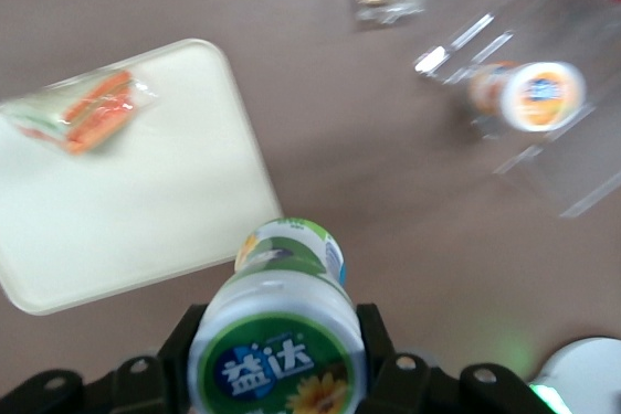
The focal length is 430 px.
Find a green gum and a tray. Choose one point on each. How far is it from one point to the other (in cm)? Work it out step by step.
Green gum: pixel (277, 350), depth ≈ 12.1 cm
Tray: pixel (120, 229), depth ≈ 54.2 cm
Gap across the image ≈ 23.7 cm
Depth gap = 54.2 - 12.1 = 42.1 cm
Distance = √(gap across the image² + depth gap²) = √(23.7² + 42.1²) = 48.3 cm
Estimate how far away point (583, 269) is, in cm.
56.5
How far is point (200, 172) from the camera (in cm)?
52.3
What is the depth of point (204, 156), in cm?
51.8
